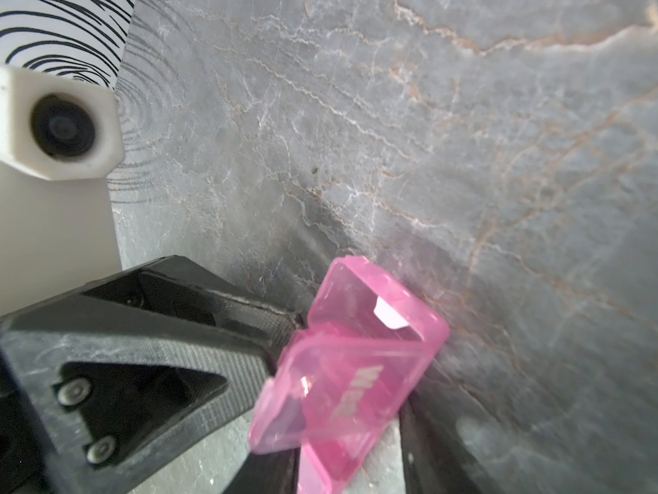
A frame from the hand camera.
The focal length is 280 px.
Q: Is it the surface at (638, 260) or the surface at (99, 372) that's closer to the camera?
A: the surface at (638, 260)
Q: how far away is the surface at (262, 133) from the camera in this shot
(Unit: centimeters)
A: roughly 15.8 cm
Q: Could you estimate how far the surface at (116, 273) is from the camera? (Unit: centimeters)
A: roughly 13.0 cm
Q: how far away is the surface at (114, 263) from the camera in this shot
(Unit: centimeters)
A: roughly 14.0 cm
Q: Is the surface at (259, 418) further away from the camera than the surface at (87, 106)? (Y/N)
A: N
Q: Let me check the distance from the surface at (87, 106) to the surface at (114, 263). (Unit: centimeters)
A: roughly 6.4 cm
Q: what's the real distance the surface at (259, 418) to the surface at (99, 372)
(Unit: centimeters)
A: roughly 6.5 cm
